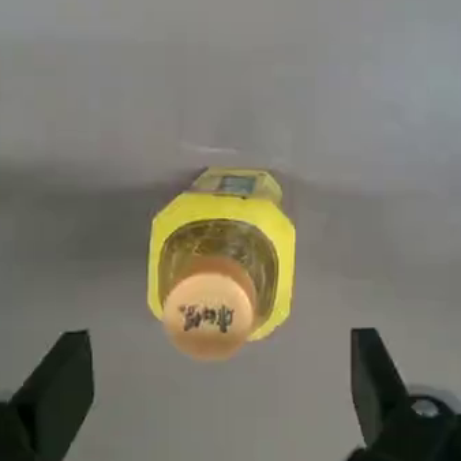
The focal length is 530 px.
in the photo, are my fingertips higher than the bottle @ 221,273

no

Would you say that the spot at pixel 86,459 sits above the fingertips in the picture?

no

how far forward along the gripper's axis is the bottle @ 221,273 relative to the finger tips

0.011 m

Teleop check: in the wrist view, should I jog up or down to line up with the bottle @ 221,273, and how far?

0.017 m up

